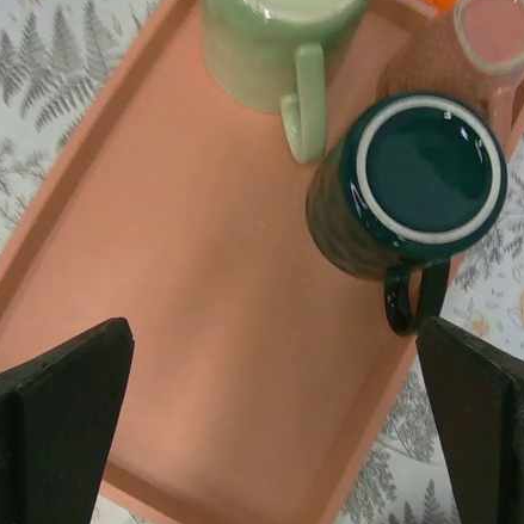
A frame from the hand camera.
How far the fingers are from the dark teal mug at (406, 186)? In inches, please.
4.7
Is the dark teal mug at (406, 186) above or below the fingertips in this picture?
above
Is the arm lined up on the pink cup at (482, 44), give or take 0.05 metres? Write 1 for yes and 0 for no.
0
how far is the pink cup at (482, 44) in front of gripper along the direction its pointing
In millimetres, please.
156
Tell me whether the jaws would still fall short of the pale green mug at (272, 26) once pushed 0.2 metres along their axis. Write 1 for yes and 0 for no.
0
